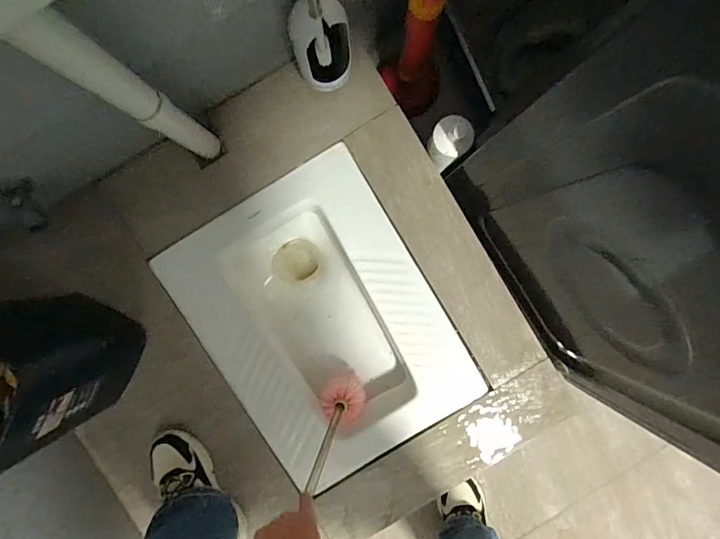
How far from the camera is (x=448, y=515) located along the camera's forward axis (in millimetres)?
1016

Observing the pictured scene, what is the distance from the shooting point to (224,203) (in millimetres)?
918

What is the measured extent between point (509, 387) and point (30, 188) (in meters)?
0.96

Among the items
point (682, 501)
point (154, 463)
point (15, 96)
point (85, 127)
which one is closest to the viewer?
point (15, 96)

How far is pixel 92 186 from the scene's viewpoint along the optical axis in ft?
2.67

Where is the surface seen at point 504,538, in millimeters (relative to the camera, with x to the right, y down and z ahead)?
(356, 661, 1075)

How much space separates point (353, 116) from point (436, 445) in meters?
0.69

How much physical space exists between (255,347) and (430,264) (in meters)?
0.40

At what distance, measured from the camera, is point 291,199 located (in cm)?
89.5

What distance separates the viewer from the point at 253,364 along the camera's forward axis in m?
0.92

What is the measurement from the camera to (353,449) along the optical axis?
2.984ft

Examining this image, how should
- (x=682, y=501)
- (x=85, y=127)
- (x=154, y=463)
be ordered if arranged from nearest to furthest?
(x=85, y=127), (x=154, y=463), (x=682, y=501)

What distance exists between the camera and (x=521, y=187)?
79.7 centimetres

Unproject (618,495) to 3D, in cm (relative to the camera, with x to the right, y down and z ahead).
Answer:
(64.6, 56.5, 109.2)

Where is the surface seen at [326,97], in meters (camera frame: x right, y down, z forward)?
(-0.067, -0.339, 0.861)

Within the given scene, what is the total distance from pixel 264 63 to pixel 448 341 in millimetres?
651

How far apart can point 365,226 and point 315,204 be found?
4.31 inches

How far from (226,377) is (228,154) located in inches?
18.16

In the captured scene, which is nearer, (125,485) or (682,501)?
(125,485)

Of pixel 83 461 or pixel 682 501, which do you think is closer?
pixel 83 461

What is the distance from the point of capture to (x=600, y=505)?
3.593 feet

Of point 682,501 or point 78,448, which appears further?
point 682,501

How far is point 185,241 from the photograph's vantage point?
903mm
